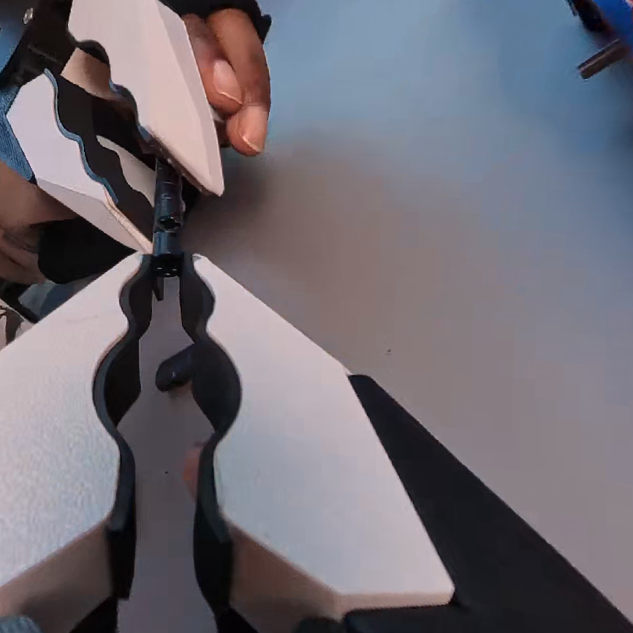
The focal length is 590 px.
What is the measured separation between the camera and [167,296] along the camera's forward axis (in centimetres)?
29.4

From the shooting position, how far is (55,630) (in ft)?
0.214

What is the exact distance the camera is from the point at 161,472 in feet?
0.775

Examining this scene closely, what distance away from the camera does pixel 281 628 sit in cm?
7.3

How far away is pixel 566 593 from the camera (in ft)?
0.238

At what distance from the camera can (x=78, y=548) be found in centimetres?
6.3

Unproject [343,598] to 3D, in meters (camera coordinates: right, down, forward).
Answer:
(0.001, 0.030, 0.066)

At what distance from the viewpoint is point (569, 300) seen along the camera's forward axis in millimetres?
170

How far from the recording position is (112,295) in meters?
0.107

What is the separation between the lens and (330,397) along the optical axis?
3.68 inches

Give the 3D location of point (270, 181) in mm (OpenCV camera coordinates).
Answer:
(-27, -63, 280)
